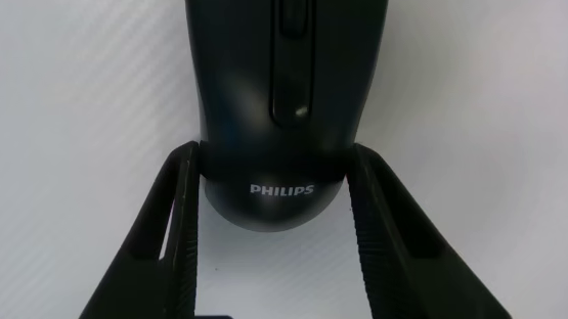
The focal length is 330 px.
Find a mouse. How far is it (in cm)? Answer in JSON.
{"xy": [285, 37], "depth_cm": 8.7}
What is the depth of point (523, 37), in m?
0.121
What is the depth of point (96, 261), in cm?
15.7
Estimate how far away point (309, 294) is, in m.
0.174
